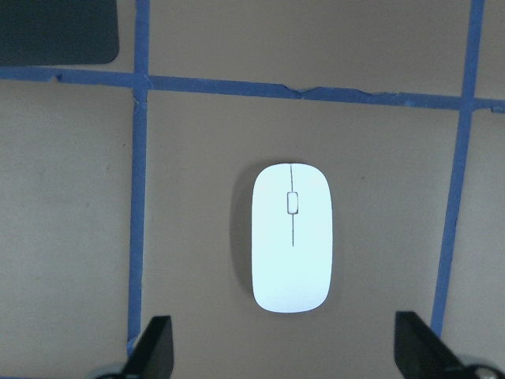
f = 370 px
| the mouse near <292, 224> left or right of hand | right |
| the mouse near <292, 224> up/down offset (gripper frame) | 26 mm up |
